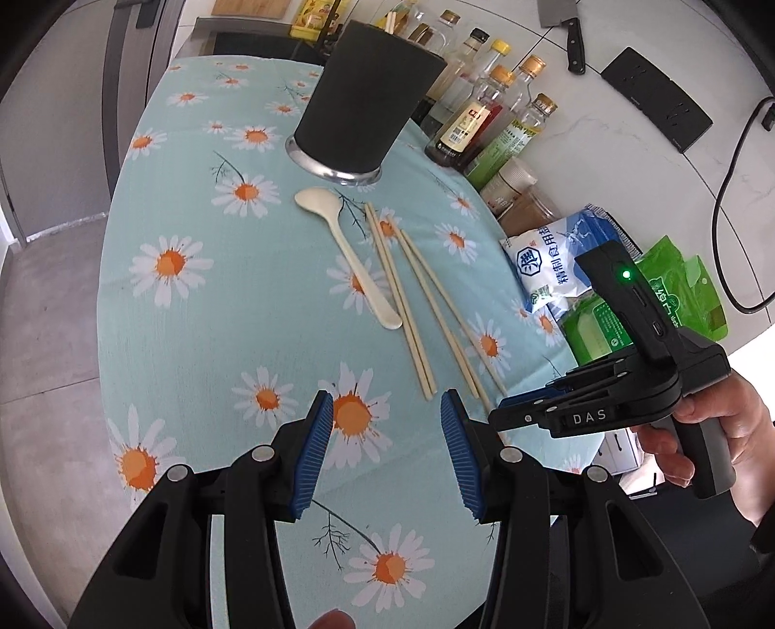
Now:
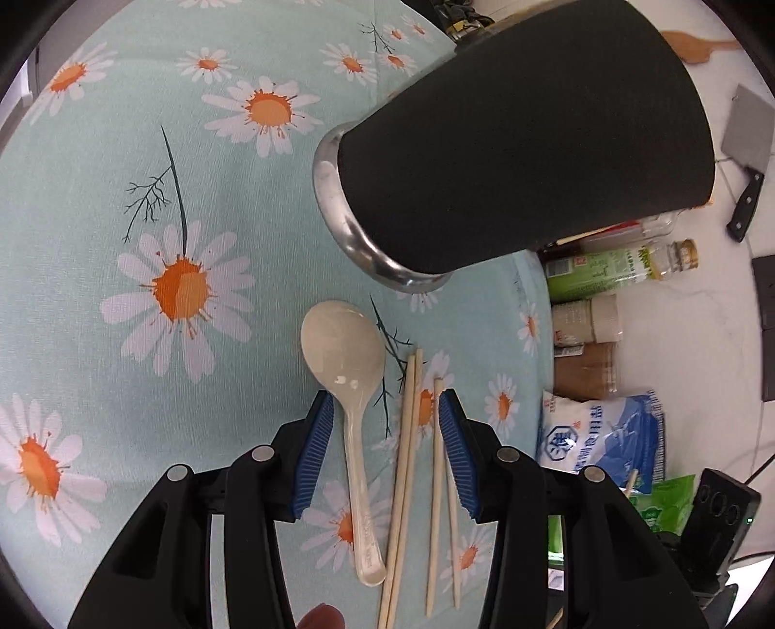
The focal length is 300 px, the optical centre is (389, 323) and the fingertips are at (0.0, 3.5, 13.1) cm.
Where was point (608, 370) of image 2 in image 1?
[536, 203]
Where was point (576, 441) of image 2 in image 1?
[540, 255]
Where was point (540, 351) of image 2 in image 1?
[481, 217]
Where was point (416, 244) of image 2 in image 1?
[349, 157]
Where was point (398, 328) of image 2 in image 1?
[354, 197]
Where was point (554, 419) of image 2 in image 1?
[514, 249]
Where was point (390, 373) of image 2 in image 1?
[356, 213]
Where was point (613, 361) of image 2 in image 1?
[536, 196]
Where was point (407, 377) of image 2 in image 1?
[366, 213]
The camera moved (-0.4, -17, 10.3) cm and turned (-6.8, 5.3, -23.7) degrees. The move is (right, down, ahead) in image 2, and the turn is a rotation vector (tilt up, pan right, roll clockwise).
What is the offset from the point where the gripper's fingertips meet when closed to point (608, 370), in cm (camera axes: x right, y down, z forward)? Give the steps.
Same point in image 1: (536, 203)
Lens distortion: too large to triangulate
Depth by eye ≈ 25.1 cm
Right of the camera ≈ 22.9 cm
Down from the camera ≈ 4.9 cm
Offset = (right, down, depth) - fingertips = (22.9, 4.9, 25.1) - (0.0, 3.5, 13.1) = (22.9, 1.4, 12.0) cm
Between the fingers? no
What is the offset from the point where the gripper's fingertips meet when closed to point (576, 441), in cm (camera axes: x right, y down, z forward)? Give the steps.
Same point in image 1: (540, 255)
Lens distortion: too large to triangulate
Depth by eye ≈ 24.8 cm
Right of the camera ≈ 19.2 cm
Down from the camera ≈ 12.1 cm
Offset = (right, down, depth) - fingertips = (19.2, 12.1, 24.8) - (0.0, 3.5, 13.1) = (19.2, 8.6, 11.7) cm
Between the fingers? no
